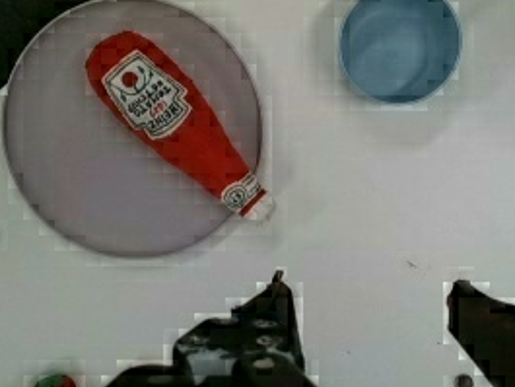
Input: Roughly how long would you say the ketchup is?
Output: 8.7 inches
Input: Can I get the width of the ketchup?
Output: 2.5 inches
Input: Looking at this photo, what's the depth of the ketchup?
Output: 21.2 inches
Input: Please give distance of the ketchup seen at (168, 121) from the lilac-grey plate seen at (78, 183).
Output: 4.4 inches
